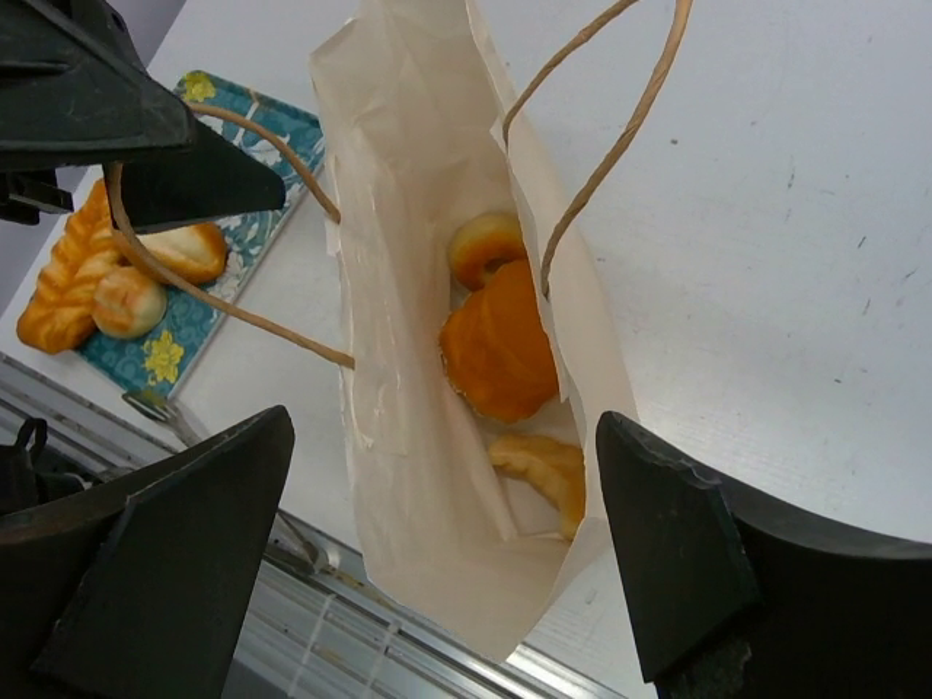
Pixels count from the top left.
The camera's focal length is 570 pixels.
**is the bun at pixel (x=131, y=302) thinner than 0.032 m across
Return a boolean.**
False

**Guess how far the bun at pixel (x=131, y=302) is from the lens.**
Around 0.618 m

